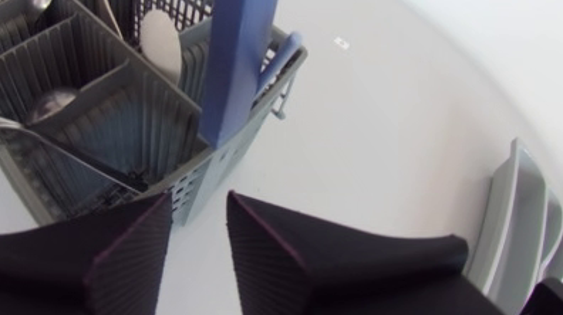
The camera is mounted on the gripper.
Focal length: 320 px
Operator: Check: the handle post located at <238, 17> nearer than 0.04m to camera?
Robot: No.
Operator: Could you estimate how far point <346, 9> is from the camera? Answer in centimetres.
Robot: Close to 44.6cm.
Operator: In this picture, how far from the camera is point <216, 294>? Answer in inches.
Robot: Depth: 8.0in.
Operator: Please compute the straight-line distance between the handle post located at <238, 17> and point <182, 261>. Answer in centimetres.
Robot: They're about 17.8cm apart.
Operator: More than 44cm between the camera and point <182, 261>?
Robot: No.
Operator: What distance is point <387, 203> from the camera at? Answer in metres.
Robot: 0.293m.
